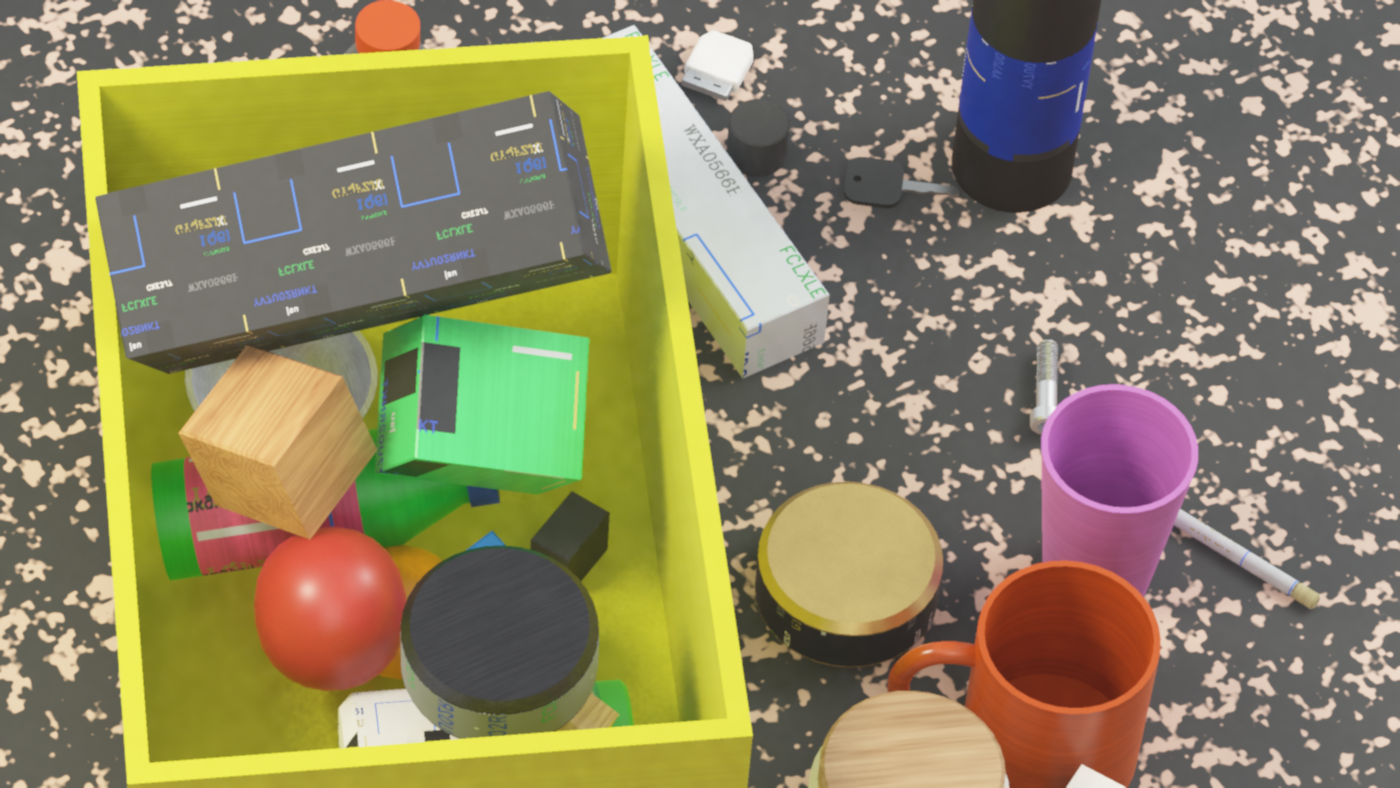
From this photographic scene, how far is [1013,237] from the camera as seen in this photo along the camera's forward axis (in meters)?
2.660

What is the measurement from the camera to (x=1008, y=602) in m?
2.443

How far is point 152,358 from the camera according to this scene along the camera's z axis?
239.6 centimetres

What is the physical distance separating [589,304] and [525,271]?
0.253 metres

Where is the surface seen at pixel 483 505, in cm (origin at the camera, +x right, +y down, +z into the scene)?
(-9.8, 5.0, 247.2)

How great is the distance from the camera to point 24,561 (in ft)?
8.273

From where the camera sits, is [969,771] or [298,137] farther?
[298,137]

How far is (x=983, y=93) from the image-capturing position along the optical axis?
8.561 feet

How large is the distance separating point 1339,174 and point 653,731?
23.03 inches

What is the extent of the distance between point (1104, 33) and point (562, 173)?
469 millimetres

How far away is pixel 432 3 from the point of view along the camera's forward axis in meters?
2.730

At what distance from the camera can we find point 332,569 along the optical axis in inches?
93.90

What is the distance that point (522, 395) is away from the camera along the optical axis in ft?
7.932

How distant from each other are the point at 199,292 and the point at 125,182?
0.545ft

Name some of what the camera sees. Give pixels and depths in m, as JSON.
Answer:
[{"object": "block", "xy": [278, 441], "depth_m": 2.368}, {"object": "cup", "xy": [1114, 479], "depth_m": 2.528}]

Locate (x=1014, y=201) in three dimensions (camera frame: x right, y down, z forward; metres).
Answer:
(0.153, -0.094, 2.662)

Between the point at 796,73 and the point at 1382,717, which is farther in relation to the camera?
the point at 796,73
